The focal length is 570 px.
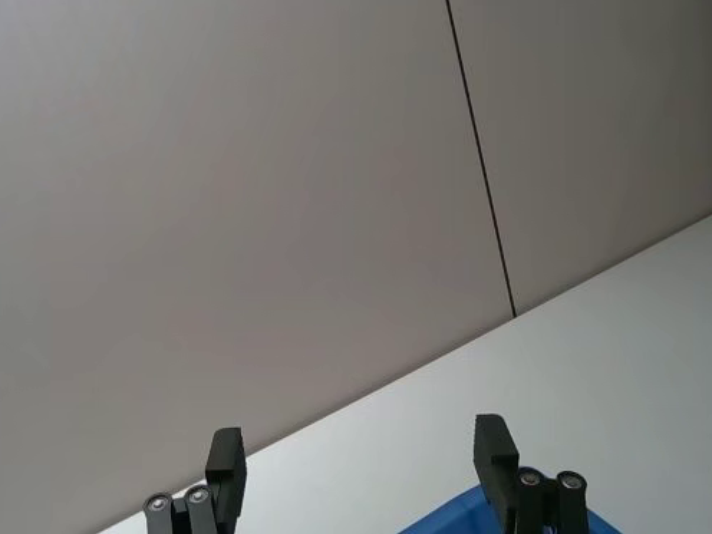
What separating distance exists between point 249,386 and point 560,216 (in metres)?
0.42

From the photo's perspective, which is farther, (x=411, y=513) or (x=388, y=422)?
(x=388, y=422)

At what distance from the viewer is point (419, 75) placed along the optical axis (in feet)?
1.90

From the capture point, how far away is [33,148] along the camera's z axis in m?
0.44

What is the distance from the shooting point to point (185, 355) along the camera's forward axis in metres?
0.53

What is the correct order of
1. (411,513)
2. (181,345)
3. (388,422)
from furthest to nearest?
(388,422)
(181,345)
(411,513)

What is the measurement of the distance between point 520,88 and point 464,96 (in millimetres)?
74

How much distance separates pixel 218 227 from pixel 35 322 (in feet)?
0.57

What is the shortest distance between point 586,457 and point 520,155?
13.25 inches

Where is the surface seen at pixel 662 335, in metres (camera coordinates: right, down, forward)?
(0.311, 0.069, 0.589)

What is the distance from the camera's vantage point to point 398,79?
1.867 feet

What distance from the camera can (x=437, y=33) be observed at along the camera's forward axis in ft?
1.90

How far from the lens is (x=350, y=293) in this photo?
1.940 feet

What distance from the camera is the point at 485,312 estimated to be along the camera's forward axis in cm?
67.4

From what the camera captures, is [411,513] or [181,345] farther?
[181,345]

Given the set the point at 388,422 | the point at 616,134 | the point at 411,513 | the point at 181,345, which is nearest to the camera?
the point at 411,513

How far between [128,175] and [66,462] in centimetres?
26.2

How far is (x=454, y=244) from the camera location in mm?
636

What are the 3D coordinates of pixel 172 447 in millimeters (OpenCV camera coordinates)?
(-176, 173, 538)

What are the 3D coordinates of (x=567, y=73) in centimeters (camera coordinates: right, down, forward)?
(24.3, -22.2, 65.3)

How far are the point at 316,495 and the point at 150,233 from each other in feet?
0.89

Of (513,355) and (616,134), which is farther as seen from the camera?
(616,134)

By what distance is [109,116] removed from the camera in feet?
1.51
